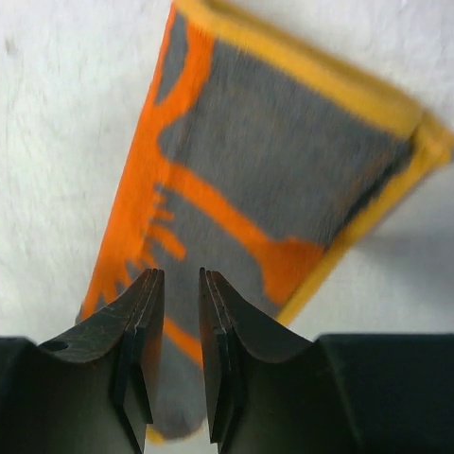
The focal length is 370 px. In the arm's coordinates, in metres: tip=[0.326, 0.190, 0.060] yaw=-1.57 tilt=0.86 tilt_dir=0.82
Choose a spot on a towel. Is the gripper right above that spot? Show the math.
Towel: at (272, 151)
Spot straight below the gripper: (230, 244)
Offset right in the image ≈ 0.018 m
Offset up in the image ≈ 0.046 m
Image right, in the arm's axes = (cos(yaw), sin(yaw)) = (cos(-1.57), sin(-1.57)) = (0.001, -1.000)
Image up, in the arm's axes = (-sin(yaw), cos(yaw)) = (1.000, 0.001)
Move = offset right × image right + offset up × image up = 0.018 × (0.001, -1.000) + 0.046 × (1.000, 0.001) = (0.046, -0.018) m
New position = tip + move = (0.326, 0.190) + (0.046, -0.018) = (0.372, 0.172) m
Length of the move = √(0.046² + (-0.018)²) = 0.049 m
Lined up (within 0.02 m)? 0.049 ≥ 0.02, so no
